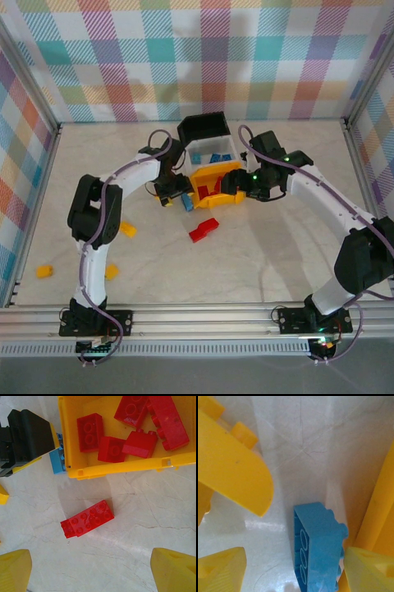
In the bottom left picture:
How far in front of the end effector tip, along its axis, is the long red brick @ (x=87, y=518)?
136 millimeters
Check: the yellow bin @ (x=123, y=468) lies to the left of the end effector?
no
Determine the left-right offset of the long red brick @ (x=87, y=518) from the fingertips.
left by 2 millimeters
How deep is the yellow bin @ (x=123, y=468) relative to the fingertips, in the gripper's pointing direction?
88 millimeters
